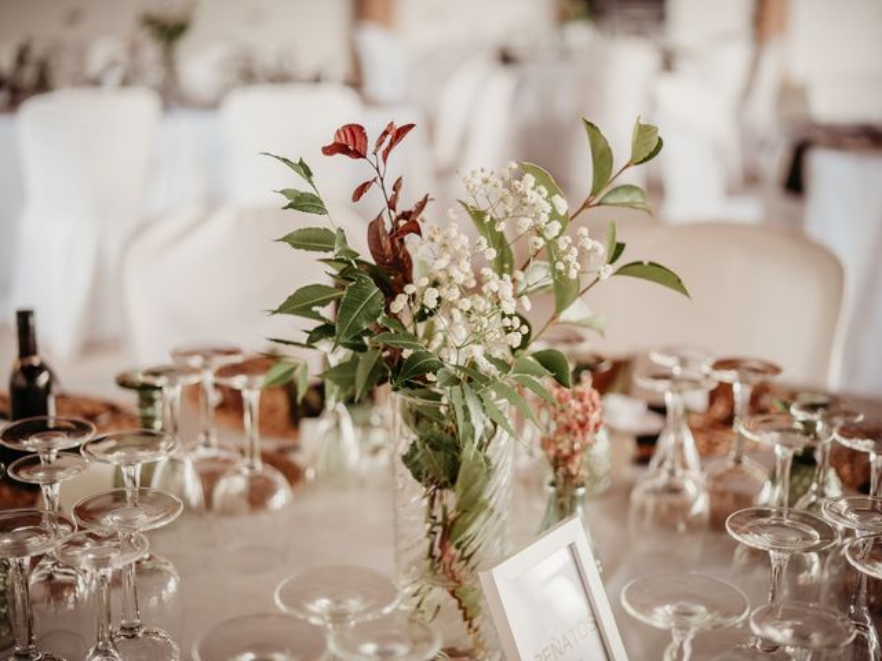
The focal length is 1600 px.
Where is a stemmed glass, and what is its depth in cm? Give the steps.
Position in the image: (673, 463)
Endpoints: (669, 530), (675, 375)
Size in pixels = √((675 − 669)² + (530 − 375)²) = 155 px
Physical size ≈ 17.7 cm
Distance = focal length × physical size ÷ size in pixels = 1600 × 17.7 ÷ 155 = 182.7 cm
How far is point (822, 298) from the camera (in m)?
2.442
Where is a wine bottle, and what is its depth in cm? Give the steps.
Position in the image: (29, 375)
Endpoints: (25, 310), (32, 416)
Size in pixels = √((32 − 25)² + (416 − 310)²) = 106 px
Physical size ≈ 12.3 cm
Distance = focal length × physical size ÷ size in pixels = 1600 × 12.3 ÷ 106 = 185.7 cm
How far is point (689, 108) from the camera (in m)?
5.353
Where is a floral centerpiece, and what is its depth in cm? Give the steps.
Position in the image: (454, 343)
Endpoints: (445, 649), (478, 170)
Size in pixels = √((478 − 445)² + (649 − 170)²) = 480 px
Physical size ≈ 45.7 cm
Distance = focal length × physical size ÷ size in pixels = 1600 × 45.7 ÷ 480 = 152.3 cm
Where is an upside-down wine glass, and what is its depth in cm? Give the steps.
Position in the image: (736, 464)
Endpoints: (721, 526), (746, 358)
Size in pixels = √((746 − 721)² + (526 − 358)²) = 170 px
Physical size ≈ 19.4 cm
Distance = focal length × physical size ÷ size in pixels = 1600 × 19.4 ÷ 170 = 182.6 cm
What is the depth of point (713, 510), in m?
1.808
